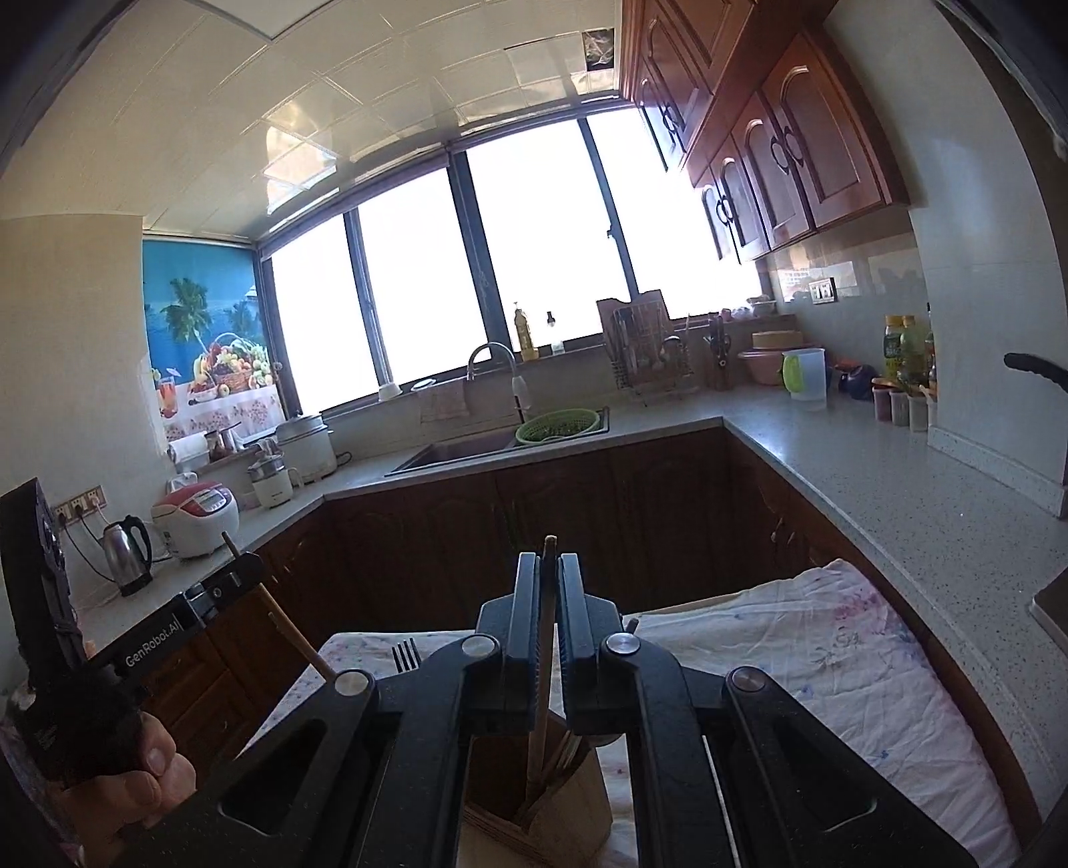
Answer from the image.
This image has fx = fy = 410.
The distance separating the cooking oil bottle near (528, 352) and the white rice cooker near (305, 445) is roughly 109.0 cm.
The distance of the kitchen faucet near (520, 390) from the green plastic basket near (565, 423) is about 25.4 cm.
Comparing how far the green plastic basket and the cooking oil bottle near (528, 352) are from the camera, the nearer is the green plastic basket.
